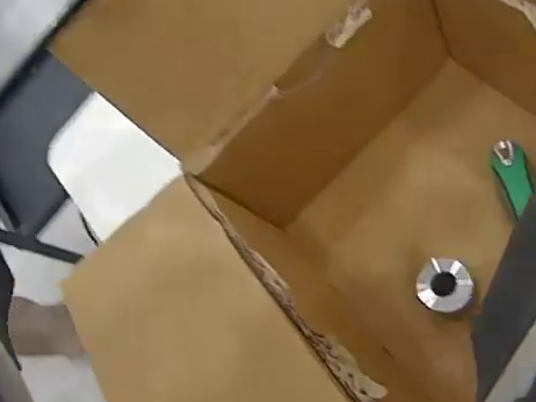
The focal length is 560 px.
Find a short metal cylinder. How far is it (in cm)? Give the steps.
Position in the image: (446, 285)
Opposite edges: (441, 314), (449, 258)
Span in the image = sqrt((449 - 441)^2 + (314 - 258)^2) = 57 px
Real span ≈ 3.8 cm
Distance = focal length * real span / span in the image = 560 * 3.8 / 57 = 37.3 cm
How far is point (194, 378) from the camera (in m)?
0.317
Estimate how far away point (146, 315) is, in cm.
34.5
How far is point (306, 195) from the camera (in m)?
0.499
